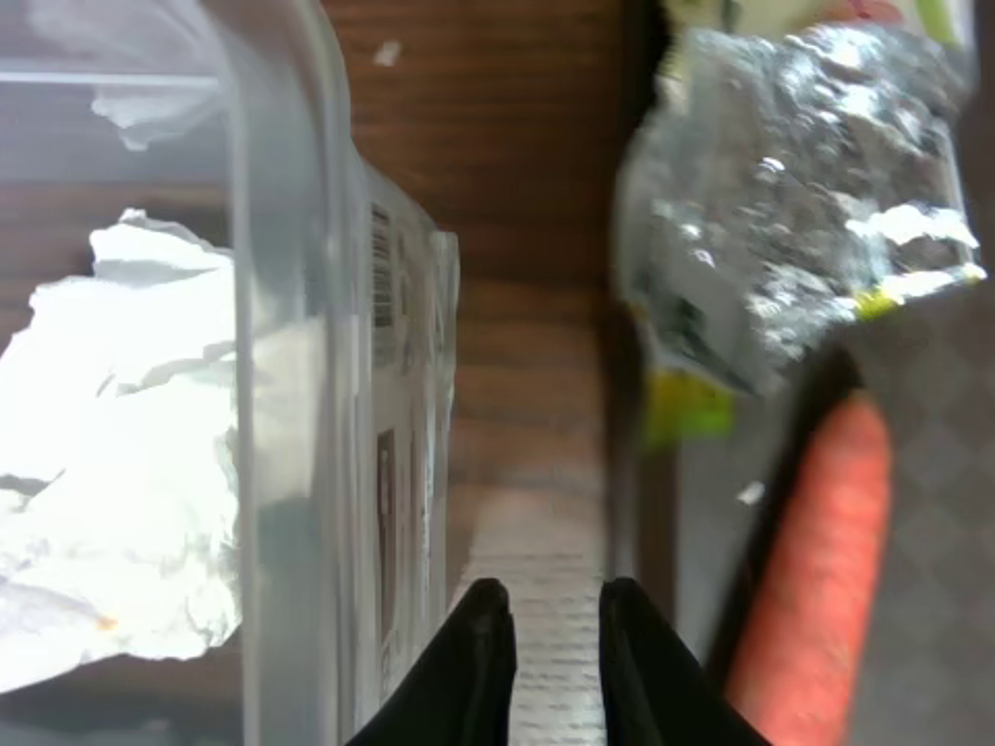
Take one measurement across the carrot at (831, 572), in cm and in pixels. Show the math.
Actual size ~ 2.1 cm
Edges: (769, 560), (875, 581)
Apparent size = sqrt((875 - 769)**2 + (581 - 560)**2) = 108 px
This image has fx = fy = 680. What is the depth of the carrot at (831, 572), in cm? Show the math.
Depth = focal length * actual size / apparent size = 680 * 2.1 / 108 = 13.2 cm
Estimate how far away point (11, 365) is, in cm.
14.6
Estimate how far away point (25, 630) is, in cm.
14.6
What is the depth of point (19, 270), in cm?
15.8
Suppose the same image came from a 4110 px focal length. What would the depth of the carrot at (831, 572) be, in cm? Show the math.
Depth = focal length * actual size / apparent size = 4110 * 2.1 / 108 = 79.9 cm
